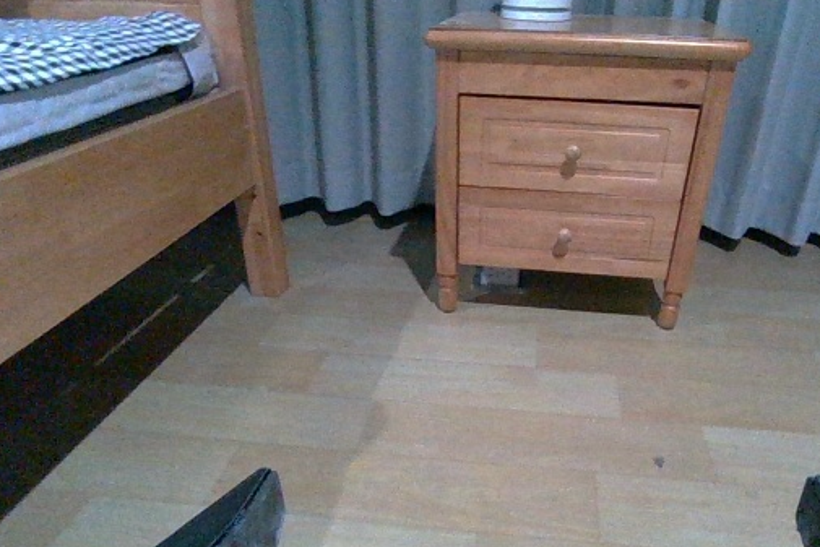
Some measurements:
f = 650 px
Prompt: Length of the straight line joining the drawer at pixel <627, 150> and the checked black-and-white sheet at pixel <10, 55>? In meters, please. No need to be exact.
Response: About 0.79 meters

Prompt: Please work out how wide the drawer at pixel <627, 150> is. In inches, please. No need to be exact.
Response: About 5 inches

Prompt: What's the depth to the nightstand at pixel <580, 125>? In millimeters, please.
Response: About 992 millimeters

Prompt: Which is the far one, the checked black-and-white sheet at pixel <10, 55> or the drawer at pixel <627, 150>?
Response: The drawer

